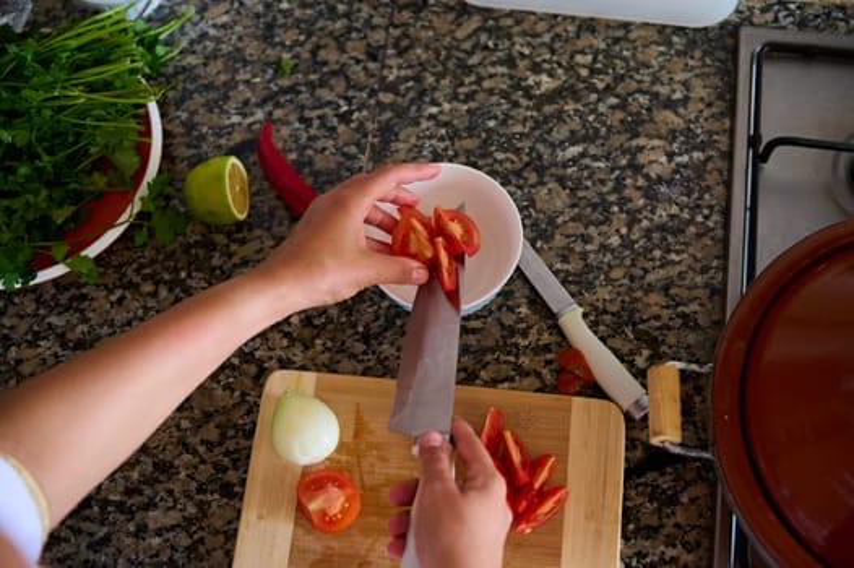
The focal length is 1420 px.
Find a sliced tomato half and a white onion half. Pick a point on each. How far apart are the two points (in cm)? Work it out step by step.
Sliced tomato half: at (328, 500), depth ≈ 125.0 cm
White onion half: at (304, 429), depth ≈ 125.7 cm
Offset across the image ≈ 6.6 cm
Depth offset = 125.7 - 125.0 = 0.7 cm
Total distance = sqrt(offset across the image^2 + depth offset^2) = sqrt(6.6^2 + 0.7^2) = 6.6 cm
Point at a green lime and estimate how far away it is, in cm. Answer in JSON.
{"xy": [218, 190], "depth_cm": 134.7}
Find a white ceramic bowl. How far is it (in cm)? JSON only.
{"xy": [130, 206], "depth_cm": 137.8}
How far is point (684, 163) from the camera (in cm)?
139.1
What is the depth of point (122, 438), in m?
1.128
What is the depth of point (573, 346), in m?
1.328
